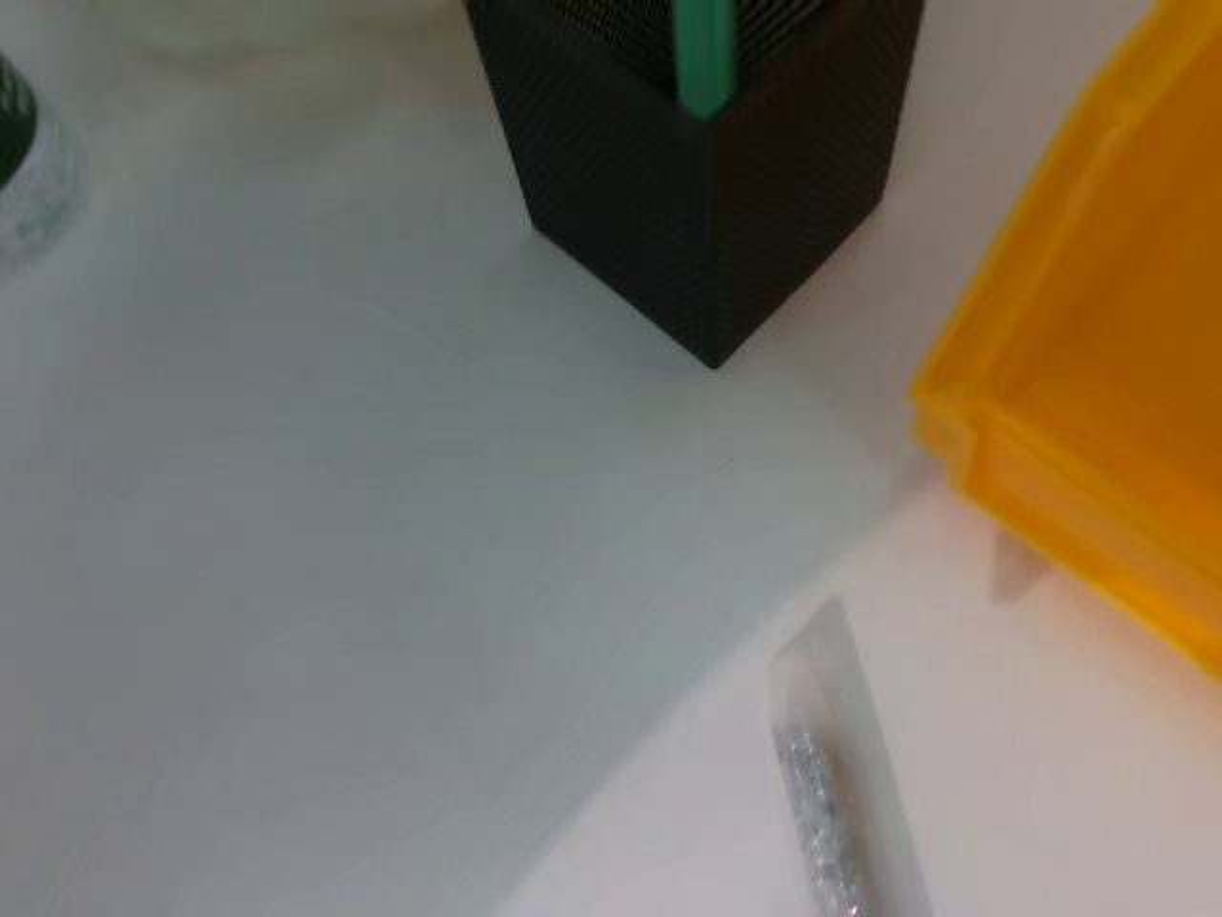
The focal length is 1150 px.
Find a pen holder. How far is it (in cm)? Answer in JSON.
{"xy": [697, 218], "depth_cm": 24.7}
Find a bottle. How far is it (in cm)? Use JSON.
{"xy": [35, 151], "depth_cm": 32.5}
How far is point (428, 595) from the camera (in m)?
0.29
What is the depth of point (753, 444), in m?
0.30
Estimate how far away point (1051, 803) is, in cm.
26.5
